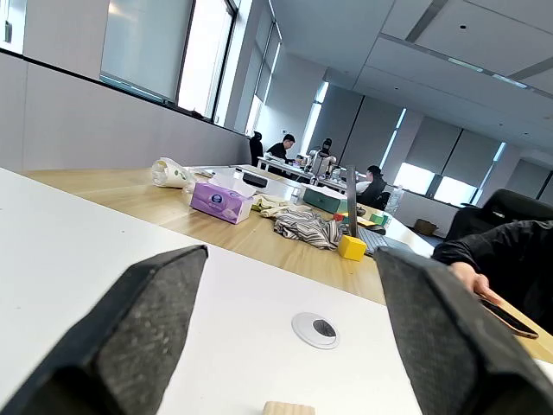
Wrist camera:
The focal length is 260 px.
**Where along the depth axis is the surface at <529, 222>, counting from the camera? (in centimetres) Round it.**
about 78 centimetres

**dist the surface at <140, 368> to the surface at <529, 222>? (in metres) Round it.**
about 1.05 metres

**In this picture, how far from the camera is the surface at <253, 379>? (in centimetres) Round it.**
about 22 centimetres

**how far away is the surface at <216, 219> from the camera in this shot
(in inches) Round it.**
about 23 inches

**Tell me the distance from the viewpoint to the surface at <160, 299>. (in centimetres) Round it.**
about 7 centimetres

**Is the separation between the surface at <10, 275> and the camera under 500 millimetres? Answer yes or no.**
yes

